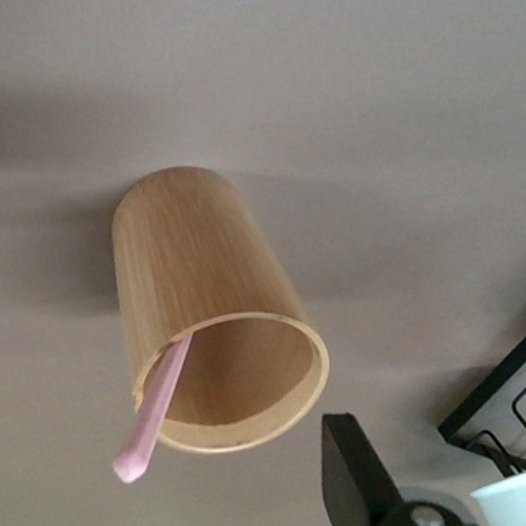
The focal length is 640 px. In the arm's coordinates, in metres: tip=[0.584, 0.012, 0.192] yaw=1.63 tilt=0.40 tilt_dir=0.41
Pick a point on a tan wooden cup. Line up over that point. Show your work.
Tan wooden cup: pixel (207, 290)
Spot straight below the gripper: (100, 138)
Gap right in the image ≈ 0.037 m
Gap up in the image ≈ -0.028 m
Image right, in the arm's axes = (cos(yaw), sin(yaw)) = (cos(1.63), sin(1.63)) = (-0.059, 0.998)
Image up, in the arm's axes = (-sin(yaw), cos(yaw)) = (-0.998, -0.059)
Move = gap right · image right + gap up · image up = 0.037 · (-0.059, 0.998) + (-0.028) · (-0.998, -0.059) = (0.026, 0.039) m
Goal = tip + move = (0.584, 0.012) + (0.026, 0.039) = (0.610, 0.051) m
Distance to move = √(0.026² + 0.039²) = 0.047 m
Lined up before moving (within 0.02 m)? 0.047 ≥ 0.02, so no
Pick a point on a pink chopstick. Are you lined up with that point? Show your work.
Pink chopstick: pixel (153, 426)
Spot straight below the gripper: (100, 138)
Gap right in the image ≈ 0.007 m
Gap up in the image ≈ -0.023 m
Image right, in the arm's axes = (cos(yaw), sin(yaw)) = (cos(1.63), sin(1.63)) = (-0.059, 0.998)
Image up, in the arm's axes = (-sin(yaw), cos(yaw)) = (-0.998, -0.059)
Move = gap right · image right + gap up · image up = 0.007 · (-0.059, 0.998) + (-0.023) · (-0.998, -0.059) = (0.023, 0.008) m
Goal = tip + move = (0.584, 0.012) + (0.023, 0.008) = (0.607, 0.020) m
Distance to move = √(0.023² + 0.008²) = 0.024 m
Lined up (within 0.02 m)? 0.024 ≥ 0.02, so no
